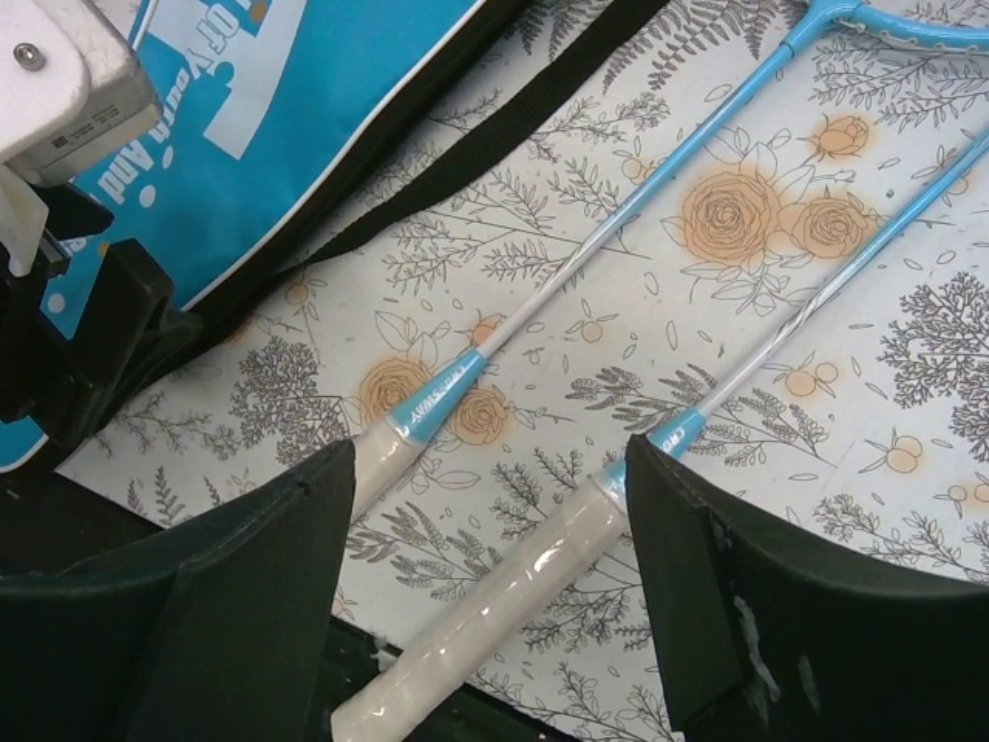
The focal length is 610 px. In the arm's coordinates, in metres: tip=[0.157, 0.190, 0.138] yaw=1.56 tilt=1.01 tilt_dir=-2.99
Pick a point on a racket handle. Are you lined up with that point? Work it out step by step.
Racket handle: pixel (448, 653)
Going straight down, the gripper lands at: (565, 453)
Offset right in the image ≈ -0.047 m
Offset up in the image ≈ -0.083 m
Image right, in the arm's axes = (cos(yaw), sin(yaw)) = (cos(1.56), sin(1.56)) = (0.011, 1.000)
Image up, in the arm's axes = (-sin(yaw), cos(yaw)) = (-1.000, 0.011)
Move = offset right × image right + offset up × image up = -0.047 × (0.011, 1.000) + (-0.083) × (-1.000, 0.011) = (0.082, -0.048) m
New position = tip + move = (0.157, 0.190) + (0.082, -0.048) = (0.239, 0.142) m
Distance to move = √(0.082² + (-0.048)²) = 0.095 m
Lined up (within 0.02 m)? 0.095 ≥ 0.02, so no
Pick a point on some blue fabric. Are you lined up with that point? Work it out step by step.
Blue fabric: pixel (266, 101)
Going straight down, the gripper lands at: (565, 453)
Offset right in the image ≈ -0.138 m
Offset up in the image ≈ 0.168 m
Image right, in the arm's axes = (cos(yaw), sin(yaw)) = (cos(1.56), sin(1.56)) = (0.011, 1.000)
Image up, in the arm's axes = (-sin(yaw), cos(yaw)) = (-1.000, 0.011)
Move = offset right × image right + offset up × image up = -0.138 × (0.011, 1.000) + 0.168 × (-1.000, 0.011) = (-0.170, -0.136) m
New position = tip + move = (0.157, 0.190) + (-0.170, -0.136) = (-0.013, 0.054) m
Distance to move = √((-0.170)² + (-0.136)²) = 0.218 m
Lined up (within 0.02 m)? 0.218 ≥ 0.02, so no
